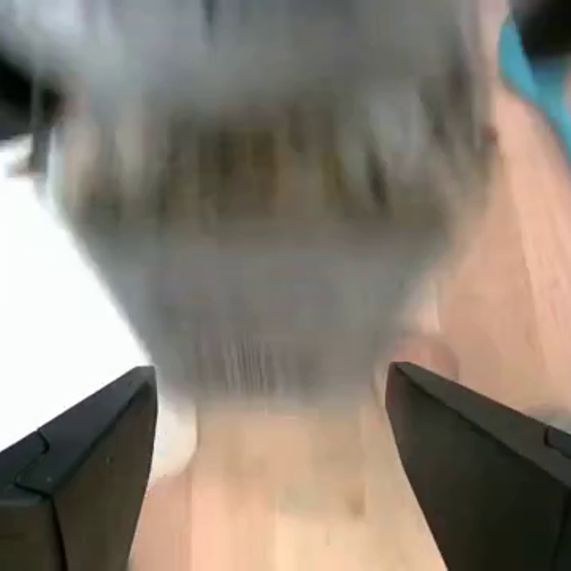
**Question:** The teal spoon is to the right of the end effector, true? Answer yes or no.
**Answer:** Yes.

**Question:** I'm the arm. In my wrist camera, how far is the teal spoon above or below where I'm pointing? (in cm) Leave out the unit. Use signs: + is down.
**Answer:** -6.7

**Question:** How far should I advance the hand so its fingertips are level with the teal spoon? (in cm) Leave out the unit.
**Answer:** 22.8

